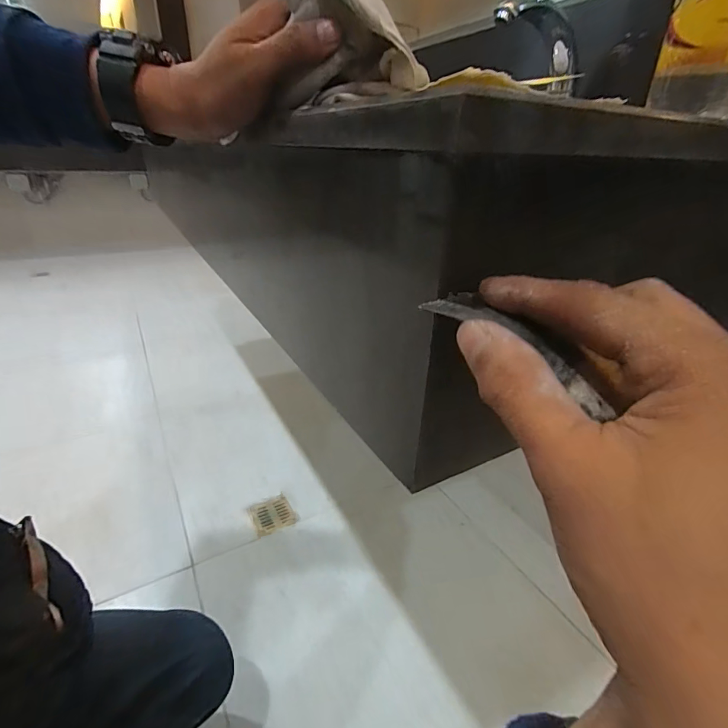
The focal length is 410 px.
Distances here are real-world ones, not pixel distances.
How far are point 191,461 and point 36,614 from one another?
0.89 m

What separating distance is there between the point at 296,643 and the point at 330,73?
0.83 m

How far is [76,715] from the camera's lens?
1.326 feet

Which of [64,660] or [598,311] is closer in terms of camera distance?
[598,311]

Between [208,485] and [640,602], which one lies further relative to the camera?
[208,485]

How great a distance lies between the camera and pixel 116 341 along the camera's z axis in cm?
186.4

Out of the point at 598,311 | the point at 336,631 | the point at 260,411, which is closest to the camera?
the point at 598,311

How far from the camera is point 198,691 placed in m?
0.48

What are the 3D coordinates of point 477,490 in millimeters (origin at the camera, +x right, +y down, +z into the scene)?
(292, 326, 1054)

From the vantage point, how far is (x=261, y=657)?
706mm

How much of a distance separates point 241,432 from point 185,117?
108.0 cm

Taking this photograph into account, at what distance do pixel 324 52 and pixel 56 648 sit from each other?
1.516ft

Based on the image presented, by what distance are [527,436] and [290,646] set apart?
783 mm

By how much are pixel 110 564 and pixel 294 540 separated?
38.0cm

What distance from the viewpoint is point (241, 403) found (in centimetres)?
140.5

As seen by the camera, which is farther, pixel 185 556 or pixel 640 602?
pixel 185 556

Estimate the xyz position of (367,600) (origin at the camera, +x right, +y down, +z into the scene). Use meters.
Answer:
(0.006, 0.451, 0.779)

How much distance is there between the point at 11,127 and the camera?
31.8cm

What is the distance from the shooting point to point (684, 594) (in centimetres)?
9.5

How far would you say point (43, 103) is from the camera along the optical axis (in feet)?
1.00

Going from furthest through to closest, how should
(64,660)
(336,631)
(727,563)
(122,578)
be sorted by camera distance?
(122,578) → (336,631) → (64,660) → (727,563)

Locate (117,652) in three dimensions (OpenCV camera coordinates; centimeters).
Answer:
(-28.5, 33.4, 47.3)

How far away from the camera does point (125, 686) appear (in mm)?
444
